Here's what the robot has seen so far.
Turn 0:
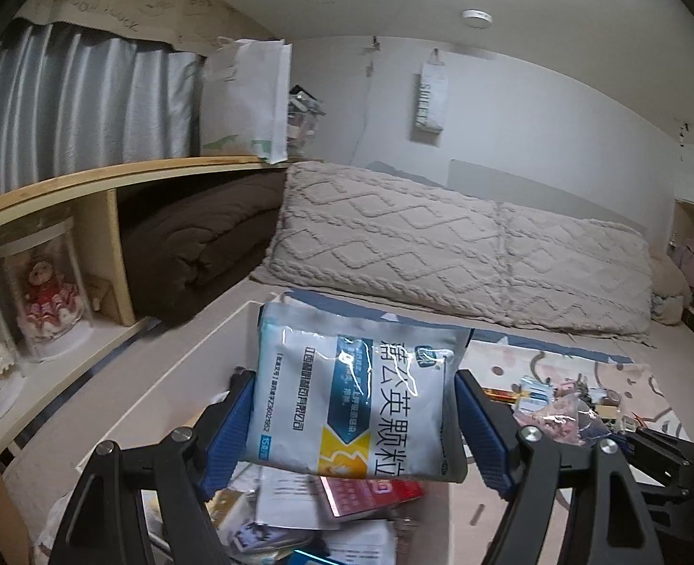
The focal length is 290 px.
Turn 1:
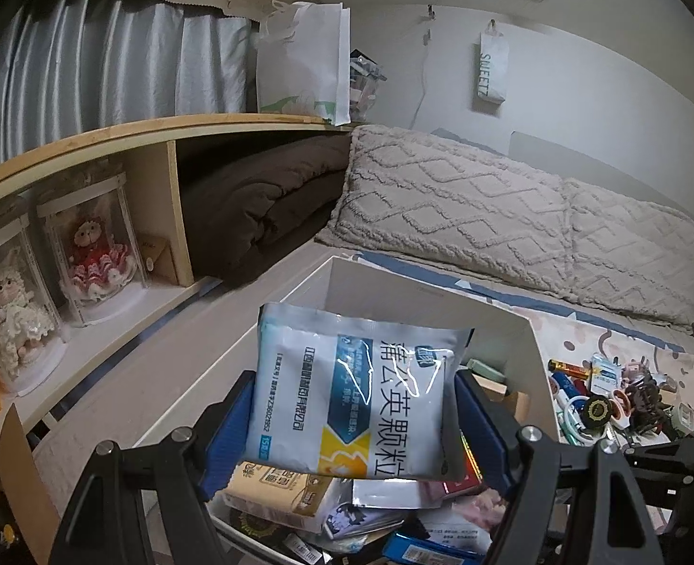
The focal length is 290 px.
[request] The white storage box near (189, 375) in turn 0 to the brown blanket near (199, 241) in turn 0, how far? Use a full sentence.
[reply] Taking depth into account, the white storage box near (189, 375) in turn 0 and the brown blanket near (199, 241) in turn 0 are 30.2 centimetres apart.
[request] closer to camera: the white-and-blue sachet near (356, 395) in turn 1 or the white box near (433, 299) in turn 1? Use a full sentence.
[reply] For the white-and-blue sachet near (356, 395) in turn 1 versus the white box near (433, 299) in turn 1, closer to the camera is the white-and-blue sachet.
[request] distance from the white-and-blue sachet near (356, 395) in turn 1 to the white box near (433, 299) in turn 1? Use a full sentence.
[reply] The estimated distance from the white box near (433, 299) in turn 1 to the white-and-blue sachet near (356, 395) in turn 1 is 25.7 centimetres.
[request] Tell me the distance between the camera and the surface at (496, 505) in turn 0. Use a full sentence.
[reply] The distance between the lens and the surface at (496, 505) in turn 0 is 23.4 centimetres.
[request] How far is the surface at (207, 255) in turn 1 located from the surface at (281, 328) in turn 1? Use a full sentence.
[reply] The Euclidean distance from the surface at (207, 255) in turn 1 to the surface at (281, 328) in turn 1 measures 40.0 centimetres.
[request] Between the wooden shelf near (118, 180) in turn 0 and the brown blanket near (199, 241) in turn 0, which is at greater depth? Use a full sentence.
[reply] Comparing the wooden shelf near (118, 180) in turn 0 with the brown blanket near (199, 241) in turn 0, the object at greater depth is the brown blanket.
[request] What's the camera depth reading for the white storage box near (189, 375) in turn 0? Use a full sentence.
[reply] The camera sees the white storage box near (189, 375) in turn 0 at a depth of 25.7 centimetres.
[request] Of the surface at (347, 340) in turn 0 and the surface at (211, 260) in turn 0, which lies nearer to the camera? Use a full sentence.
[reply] Looking at the surface at (347, 340) in turn 0 and the surface at (211, 260) in turn 0, what sits nearer the lens is the surface at (347, 340) in turn 0.
